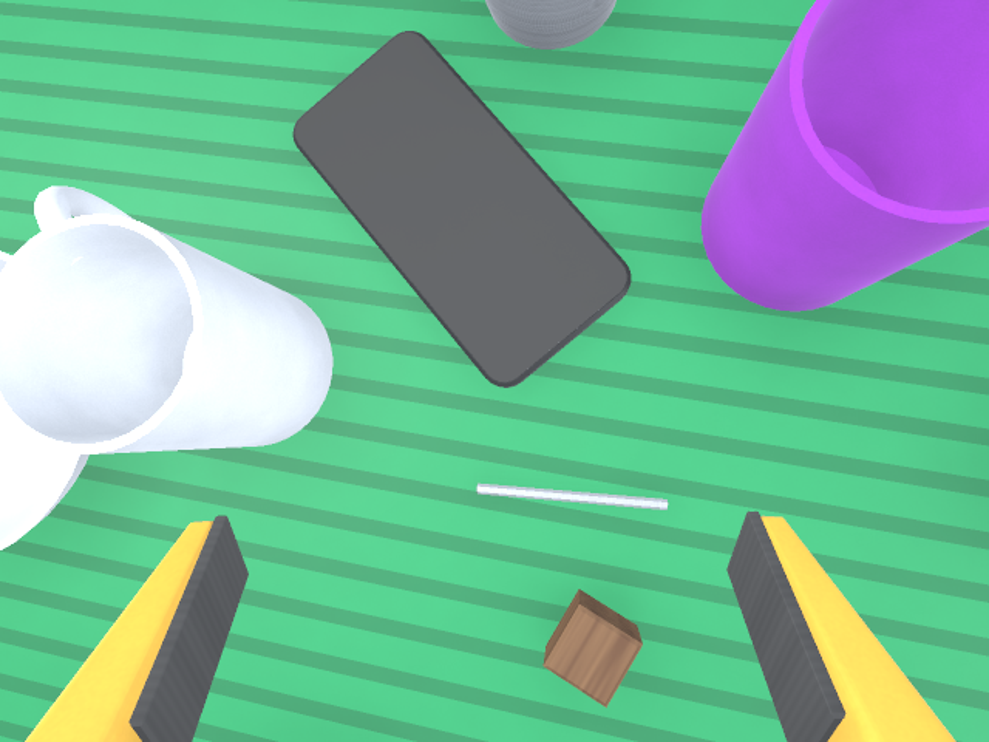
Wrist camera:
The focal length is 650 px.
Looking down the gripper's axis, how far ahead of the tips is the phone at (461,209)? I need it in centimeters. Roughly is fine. Estimated 18 centimeters.
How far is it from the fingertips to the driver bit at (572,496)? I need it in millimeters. roughly 149 millimeters
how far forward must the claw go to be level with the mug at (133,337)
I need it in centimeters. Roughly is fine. 14 centimeters in the pointing direction.
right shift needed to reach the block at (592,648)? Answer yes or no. yes
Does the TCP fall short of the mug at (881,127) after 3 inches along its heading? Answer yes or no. yes
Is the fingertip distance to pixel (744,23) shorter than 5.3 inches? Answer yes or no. no
